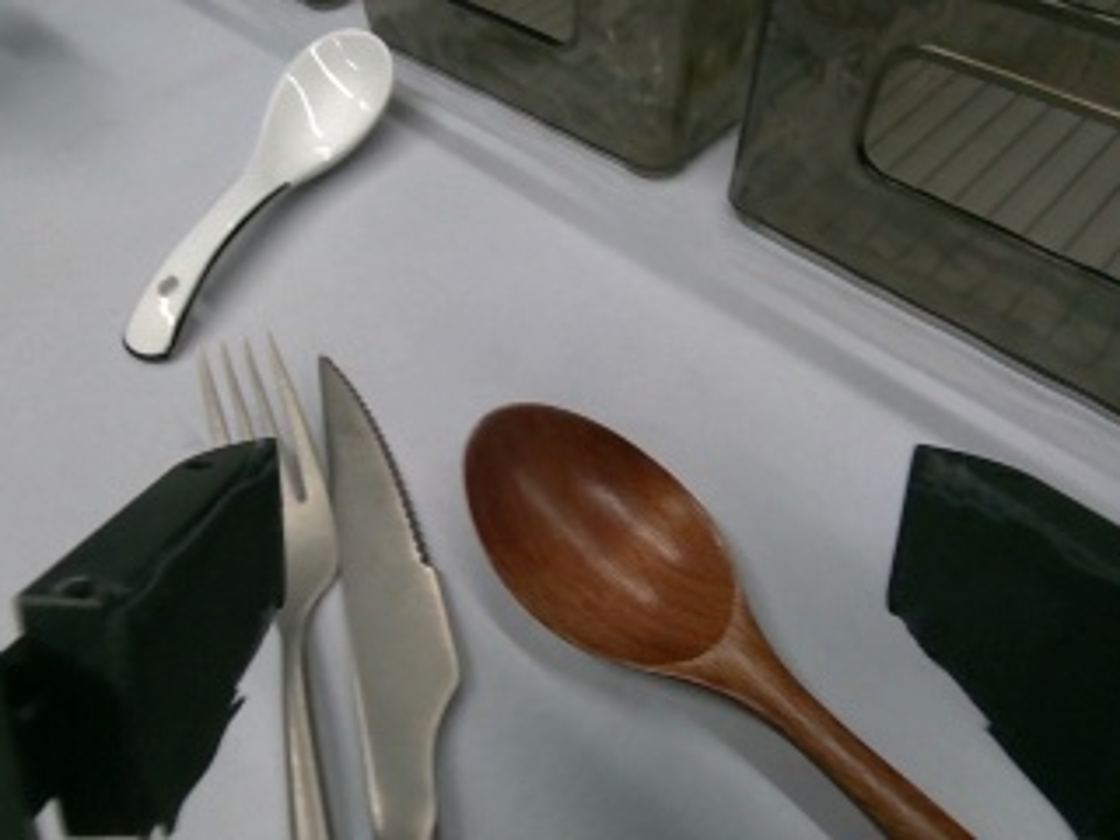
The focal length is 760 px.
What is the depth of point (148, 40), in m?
0.318
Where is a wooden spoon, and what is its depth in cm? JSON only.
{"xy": [600, 537], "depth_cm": 15.4}
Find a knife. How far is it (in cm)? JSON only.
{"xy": [400, 631], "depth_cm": 15.6}
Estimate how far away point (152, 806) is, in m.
0.064
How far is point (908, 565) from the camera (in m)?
0.090
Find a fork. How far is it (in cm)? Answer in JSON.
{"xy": [302, 481], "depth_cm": 17.9}
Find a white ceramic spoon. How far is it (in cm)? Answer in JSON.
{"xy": [327, 103], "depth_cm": 24.8}
